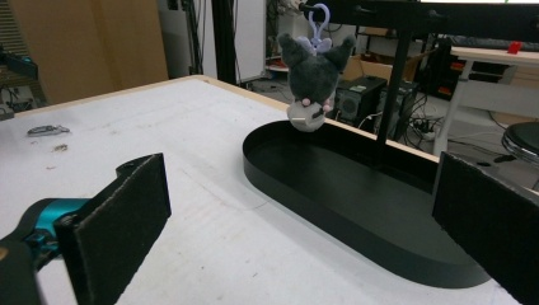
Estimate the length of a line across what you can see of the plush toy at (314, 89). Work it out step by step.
Actual size ≈ 10.6 cm
Endpoints: (313, 130), (316, 46)
Apparent size = √((316 − 313)² + (130 − 46)²) = 84 px
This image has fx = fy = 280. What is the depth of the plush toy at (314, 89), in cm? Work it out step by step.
Distance = focal length × actual size ÷ apparent size = 280 × 10.6 ÷ 84 = 35.3 cm
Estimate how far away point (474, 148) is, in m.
1.754
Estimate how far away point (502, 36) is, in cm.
21.7
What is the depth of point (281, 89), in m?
2.717
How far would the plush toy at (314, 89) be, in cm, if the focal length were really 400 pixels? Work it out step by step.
Distance = focal length × actual size ÷ apparent size = 400 × 10.6 ÷ 84 = 50.5 cm
